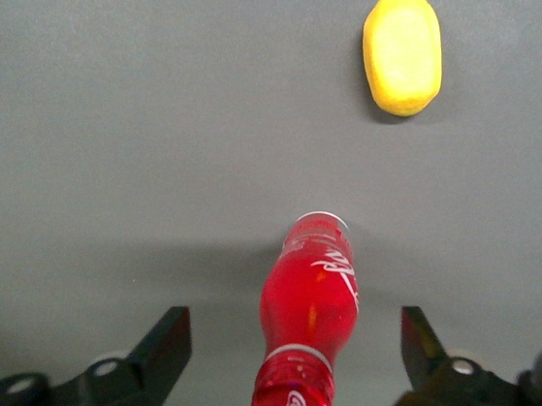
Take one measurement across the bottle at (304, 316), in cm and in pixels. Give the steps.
Actual span ≈ 4.3 cm
Opposite edges: (260, 312), (355, 321)
Apparent span = √((355 − 260)² + (321 − 312)²) = 95 px
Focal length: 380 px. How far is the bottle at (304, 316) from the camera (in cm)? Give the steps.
Distance = focal length × actual span ÷ apparent span = 380 × 4.3 ÷ 95 = 17.2 cm
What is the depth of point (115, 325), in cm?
32.2
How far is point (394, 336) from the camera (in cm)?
31.5
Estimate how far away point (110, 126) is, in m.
0.29
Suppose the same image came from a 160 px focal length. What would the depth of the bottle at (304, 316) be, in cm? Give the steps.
Distance = focal length × actual span ÷ apparent span = 160 × 4.3 ÷ 95 = 7.2 cm
